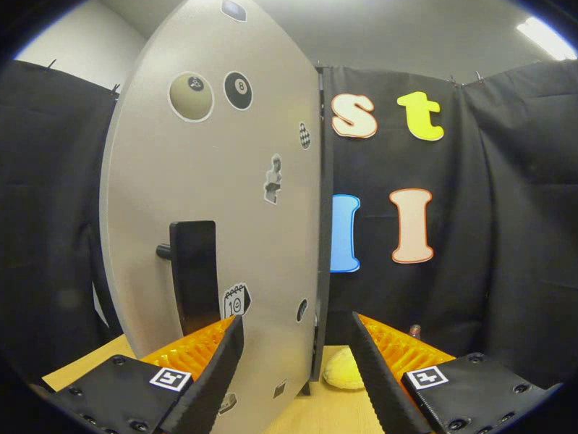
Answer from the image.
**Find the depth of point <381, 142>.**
814 mm

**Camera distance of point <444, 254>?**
748 mm

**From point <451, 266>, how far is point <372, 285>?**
328 mm

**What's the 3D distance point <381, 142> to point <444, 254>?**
546 mm

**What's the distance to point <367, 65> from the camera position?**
831 mm

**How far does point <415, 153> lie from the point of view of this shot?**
785 mm

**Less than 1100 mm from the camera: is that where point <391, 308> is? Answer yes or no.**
Yes

